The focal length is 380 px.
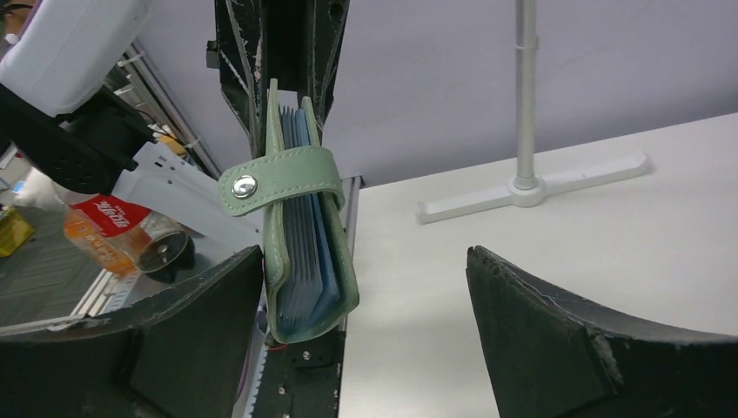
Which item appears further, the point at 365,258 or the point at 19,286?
the point at 19,286

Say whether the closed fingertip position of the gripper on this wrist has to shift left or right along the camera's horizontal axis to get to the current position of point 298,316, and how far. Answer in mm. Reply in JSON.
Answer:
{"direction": "left", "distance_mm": 24}

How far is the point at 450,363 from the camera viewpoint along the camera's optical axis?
458 mm

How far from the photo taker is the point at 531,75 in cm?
46.7

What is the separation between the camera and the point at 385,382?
465 mm

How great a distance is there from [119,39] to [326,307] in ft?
0.99

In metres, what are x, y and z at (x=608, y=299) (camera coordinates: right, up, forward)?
(0.296, -0.109, 0.457)

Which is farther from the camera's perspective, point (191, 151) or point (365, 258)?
point (191, 151)

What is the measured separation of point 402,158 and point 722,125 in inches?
20.79

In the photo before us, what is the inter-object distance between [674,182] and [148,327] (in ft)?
2.27

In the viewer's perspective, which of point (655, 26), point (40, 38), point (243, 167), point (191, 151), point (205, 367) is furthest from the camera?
point (191, 151)

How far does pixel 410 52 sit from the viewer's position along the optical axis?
2.030ft

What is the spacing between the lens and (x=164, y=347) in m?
0.08

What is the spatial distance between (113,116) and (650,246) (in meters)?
0.65

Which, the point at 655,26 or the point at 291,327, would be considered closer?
the point at 291,327

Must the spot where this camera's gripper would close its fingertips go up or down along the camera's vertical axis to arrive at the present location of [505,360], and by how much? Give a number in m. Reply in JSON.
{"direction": "down", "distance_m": 0.026}

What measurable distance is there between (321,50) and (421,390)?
0.40 metres

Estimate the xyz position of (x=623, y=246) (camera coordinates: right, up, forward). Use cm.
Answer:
(34.4, -4.8, 50.1)

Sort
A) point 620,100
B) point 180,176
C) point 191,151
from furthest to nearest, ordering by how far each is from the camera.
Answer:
1. point 191,151
2. point 620,100
3. point 180,176

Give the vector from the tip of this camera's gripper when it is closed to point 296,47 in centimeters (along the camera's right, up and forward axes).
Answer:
(-3.9, 11.0, 6.6)

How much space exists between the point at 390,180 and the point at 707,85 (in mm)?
567

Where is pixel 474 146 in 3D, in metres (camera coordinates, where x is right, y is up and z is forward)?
(0.210, 0.124, 0.733)

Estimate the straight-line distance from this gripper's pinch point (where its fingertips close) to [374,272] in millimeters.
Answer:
456

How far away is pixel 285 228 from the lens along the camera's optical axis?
137mm

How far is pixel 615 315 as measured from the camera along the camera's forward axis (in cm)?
8.1

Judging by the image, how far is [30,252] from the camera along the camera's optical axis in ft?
8.76

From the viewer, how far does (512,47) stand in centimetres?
60.4
